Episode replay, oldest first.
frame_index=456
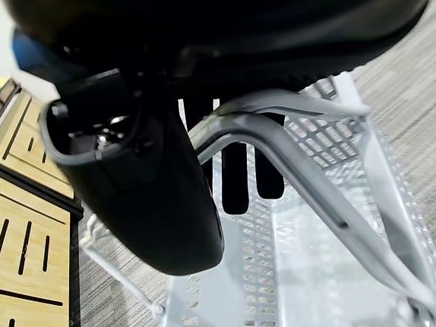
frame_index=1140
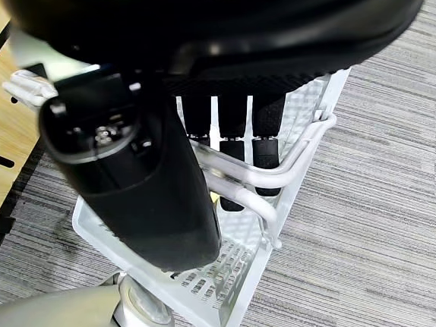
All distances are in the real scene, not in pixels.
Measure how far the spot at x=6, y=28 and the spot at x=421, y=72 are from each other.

120.8 centimetres

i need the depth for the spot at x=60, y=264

58.2 centimetres

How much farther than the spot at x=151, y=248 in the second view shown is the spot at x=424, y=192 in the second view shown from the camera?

57.9 centimetres

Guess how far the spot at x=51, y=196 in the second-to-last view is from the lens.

125.6 centimetres

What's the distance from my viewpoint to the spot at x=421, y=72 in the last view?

82.0 centimetres

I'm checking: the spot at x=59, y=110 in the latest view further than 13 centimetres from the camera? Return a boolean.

False

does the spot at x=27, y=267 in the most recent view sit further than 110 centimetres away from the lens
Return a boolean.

False

